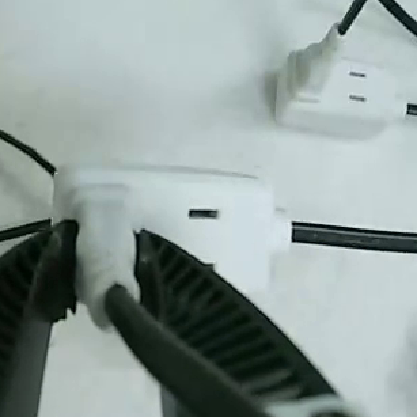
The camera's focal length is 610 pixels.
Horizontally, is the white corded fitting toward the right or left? Right.
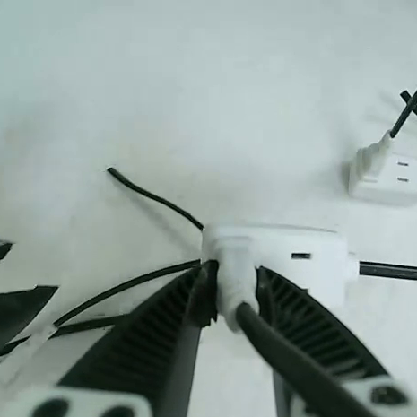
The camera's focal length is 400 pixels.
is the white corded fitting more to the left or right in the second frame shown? Right.
